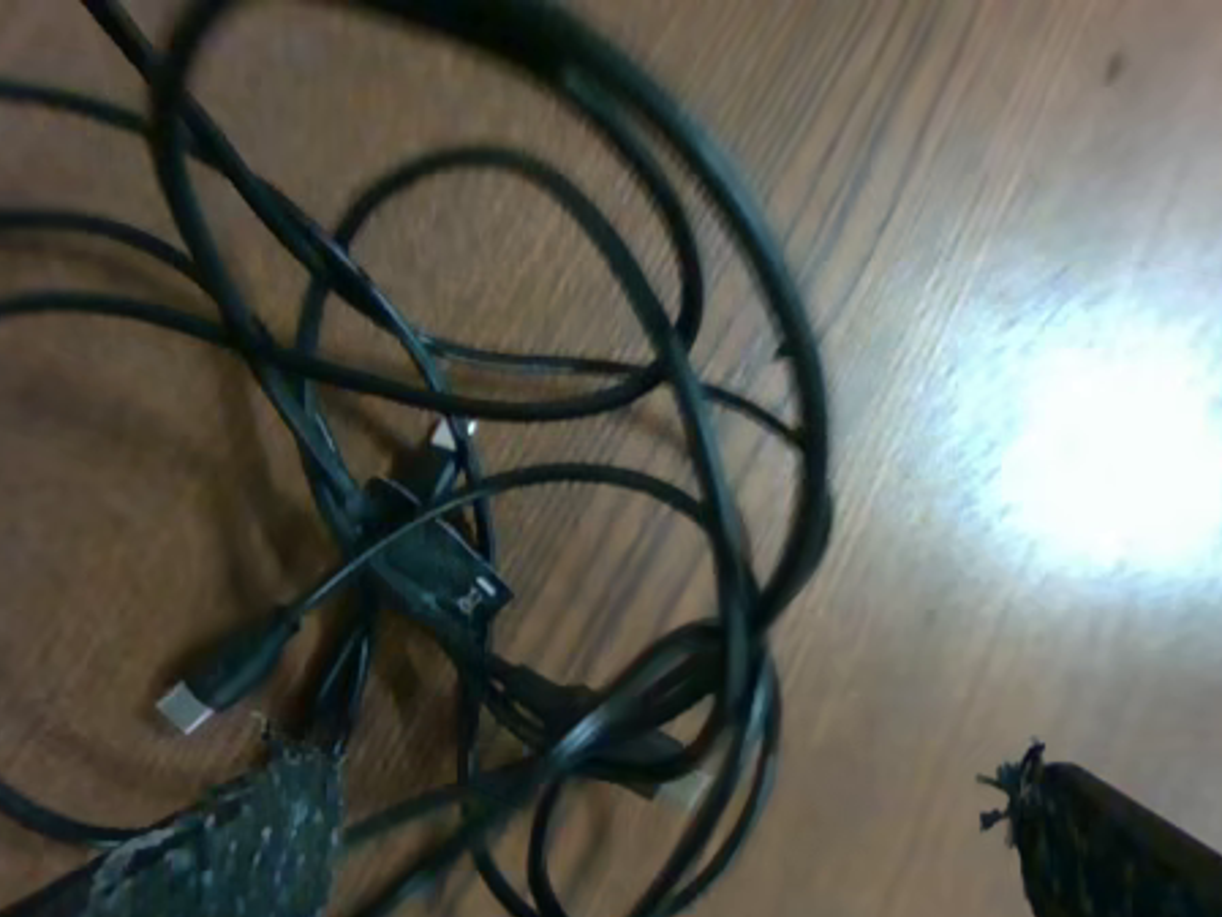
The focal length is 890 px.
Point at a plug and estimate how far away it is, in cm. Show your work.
Position in the image: (235, 668)
Edges: (172, 722), (291, 618)
Apparent span = sqrt((291 - 172)^2 + (722 - 618)^2) = 158 px
Actual span ≈ 2.9 cm
Distance from the camera = focal length * actual span / apparent span = 890 * 2.9 / 158 = 16.3 cm
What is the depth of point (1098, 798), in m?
0.086
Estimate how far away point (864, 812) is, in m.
0.207
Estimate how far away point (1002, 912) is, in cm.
21.5
